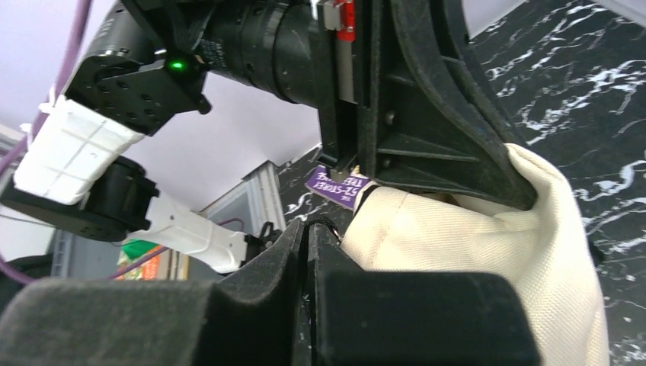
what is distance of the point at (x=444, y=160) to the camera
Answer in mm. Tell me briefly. The camera sees the point at (x=444, y=160) at a depth of 168 mm.
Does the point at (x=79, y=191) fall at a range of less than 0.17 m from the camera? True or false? false
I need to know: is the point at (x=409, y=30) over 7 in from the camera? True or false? false
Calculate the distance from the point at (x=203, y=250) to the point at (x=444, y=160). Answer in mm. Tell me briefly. From the point at (x=203, y=250) to the point at (x=444, y=160) it is 433 mm.
